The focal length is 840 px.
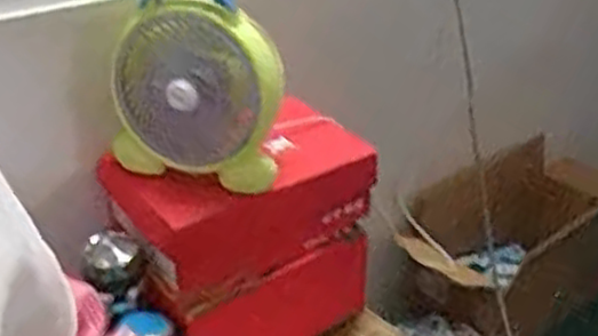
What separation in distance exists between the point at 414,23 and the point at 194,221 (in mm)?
712

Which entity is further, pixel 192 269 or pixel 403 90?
pixel 403 90

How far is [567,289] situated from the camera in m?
1.553

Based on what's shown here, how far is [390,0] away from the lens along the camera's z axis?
1.602m

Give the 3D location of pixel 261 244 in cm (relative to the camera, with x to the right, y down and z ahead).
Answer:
(-4.9, 9.9, 108.5)

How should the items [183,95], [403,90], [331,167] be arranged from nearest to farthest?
[183,95]
[331,167]
[403,90]

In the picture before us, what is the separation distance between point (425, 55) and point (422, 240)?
35.5 cm

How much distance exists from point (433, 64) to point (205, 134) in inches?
26.18

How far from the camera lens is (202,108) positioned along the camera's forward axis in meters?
1.055

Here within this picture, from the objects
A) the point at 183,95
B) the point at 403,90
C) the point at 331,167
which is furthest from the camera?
the point at 403,90

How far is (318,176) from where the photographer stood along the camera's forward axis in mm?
1154

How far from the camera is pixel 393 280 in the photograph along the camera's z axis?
1.578 meters

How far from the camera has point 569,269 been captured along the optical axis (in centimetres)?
153.3

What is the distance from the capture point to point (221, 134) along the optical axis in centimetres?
106.2

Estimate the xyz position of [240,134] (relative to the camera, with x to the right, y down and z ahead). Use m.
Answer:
(-0.074, -0.043, 1.066)

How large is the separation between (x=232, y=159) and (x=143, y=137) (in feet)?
0.395

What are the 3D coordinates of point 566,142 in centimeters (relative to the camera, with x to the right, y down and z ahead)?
(46.2, -4.4, 143.7)

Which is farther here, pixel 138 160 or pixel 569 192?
pixel 569 192

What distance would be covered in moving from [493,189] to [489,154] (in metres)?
0.065

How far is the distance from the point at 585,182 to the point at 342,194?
0.487m

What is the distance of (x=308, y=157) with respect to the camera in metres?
1.189

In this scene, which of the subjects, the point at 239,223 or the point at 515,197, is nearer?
the point at 239,223

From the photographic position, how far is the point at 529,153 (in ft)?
4.856
